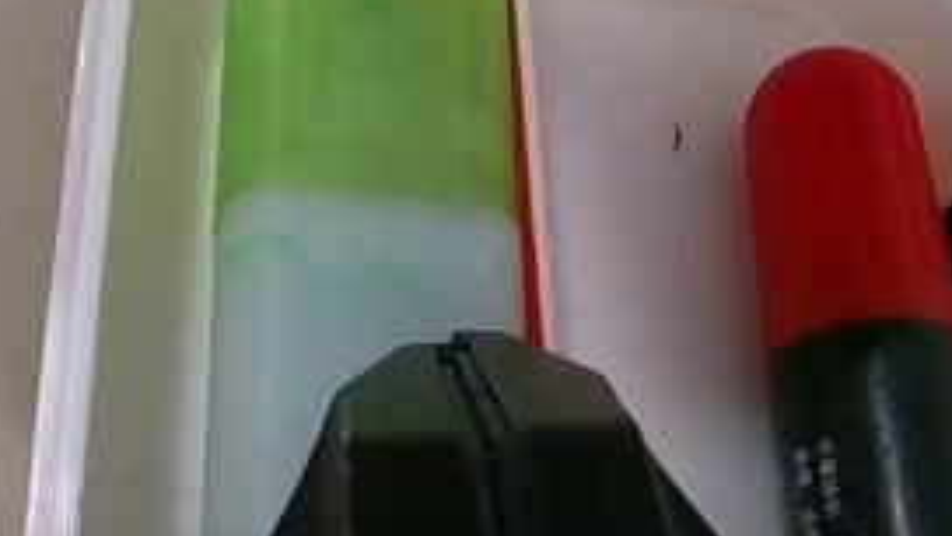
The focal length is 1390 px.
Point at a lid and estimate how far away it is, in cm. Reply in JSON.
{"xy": [369, 43], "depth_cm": 12.1}
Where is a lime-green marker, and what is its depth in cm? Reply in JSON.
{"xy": [369, 236], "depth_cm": 11.2}
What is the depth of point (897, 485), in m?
0.115
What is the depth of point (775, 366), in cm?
12.6
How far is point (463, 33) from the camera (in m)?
0.123
